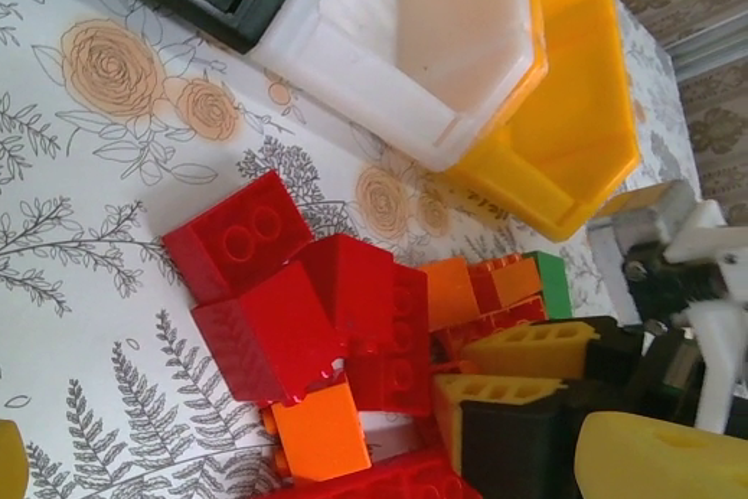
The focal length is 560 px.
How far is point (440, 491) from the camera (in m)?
0.232
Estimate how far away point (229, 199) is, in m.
0.199
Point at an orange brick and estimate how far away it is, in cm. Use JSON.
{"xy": [319, 430], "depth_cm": 20.0}
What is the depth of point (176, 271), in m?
0.205
